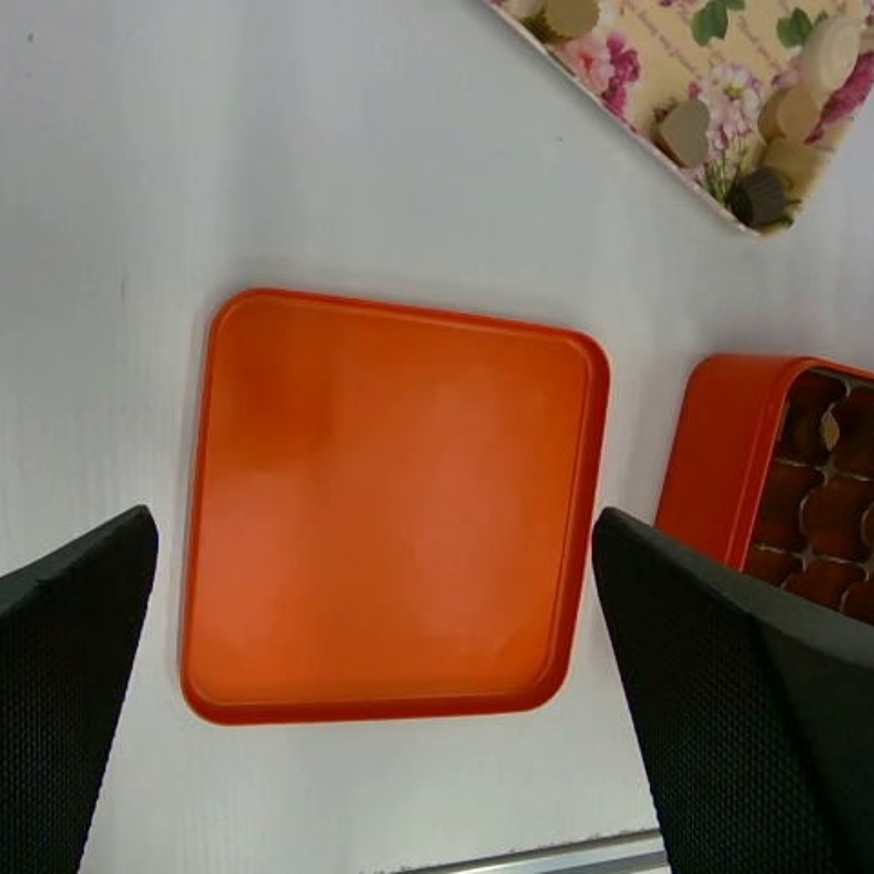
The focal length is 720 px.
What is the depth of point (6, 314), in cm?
26.3
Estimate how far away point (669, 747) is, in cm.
11.3
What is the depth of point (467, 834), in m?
0.360
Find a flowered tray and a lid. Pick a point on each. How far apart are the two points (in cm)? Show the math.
Flowered tray: at (652, 55), depth ≈ 32.8 cm
Lid: at (397, 456), depth ≈ 32.0 cm
Offset in the image plane ≈ 22.0 cm
Depth offset = 32.8 - 32.0 = 0.8 cm
Total distance = √(offset in the image plane² + depth offset²) = √(22.0² + 0.8²) = 22.0 cm
